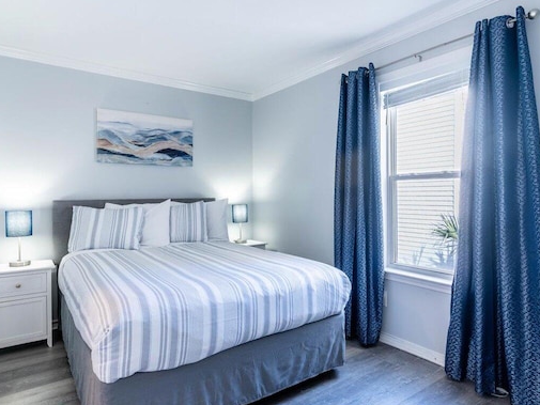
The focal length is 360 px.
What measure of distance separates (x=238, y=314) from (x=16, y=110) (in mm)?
2815

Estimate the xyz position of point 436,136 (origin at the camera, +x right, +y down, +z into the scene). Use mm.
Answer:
(1275, -507, 2780)

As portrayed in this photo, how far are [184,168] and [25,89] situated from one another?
1.66 m

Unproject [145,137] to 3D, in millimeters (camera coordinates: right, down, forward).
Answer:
(-1333, -699, 3833)

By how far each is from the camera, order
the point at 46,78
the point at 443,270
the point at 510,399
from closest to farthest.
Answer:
the point at 510,399 → the point at 443,270 → the point at 46,78

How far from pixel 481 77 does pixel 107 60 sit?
3150 millimetres

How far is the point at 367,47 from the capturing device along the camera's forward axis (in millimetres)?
3125

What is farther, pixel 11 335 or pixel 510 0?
pixel 11 335

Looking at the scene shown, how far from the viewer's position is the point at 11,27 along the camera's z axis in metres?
2.74

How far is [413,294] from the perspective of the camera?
2826 mm

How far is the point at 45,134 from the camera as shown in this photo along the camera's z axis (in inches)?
130

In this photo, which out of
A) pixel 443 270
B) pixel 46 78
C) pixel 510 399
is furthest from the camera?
pixel 46 78

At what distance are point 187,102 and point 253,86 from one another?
816 mm

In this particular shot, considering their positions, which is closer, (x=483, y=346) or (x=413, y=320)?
(x=483, y=346)

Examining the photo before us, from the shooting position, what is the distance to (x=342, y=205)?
10.6 feet

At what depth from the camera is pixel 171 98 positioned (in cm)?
402

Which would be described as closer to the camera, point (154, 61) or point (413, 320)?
point (413, 320)

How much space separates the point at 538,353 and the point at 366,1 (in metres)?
2.41

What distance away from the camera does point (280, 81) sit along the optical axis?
4.11 meters

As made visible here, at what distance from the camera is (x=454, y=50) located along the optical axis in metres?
2.54

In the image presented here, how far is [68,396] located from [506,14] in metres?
3.59

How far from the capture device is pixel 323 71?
3590 mm

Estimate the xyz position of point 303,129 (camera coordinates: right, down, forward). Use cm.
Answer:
(35, -77, 385)
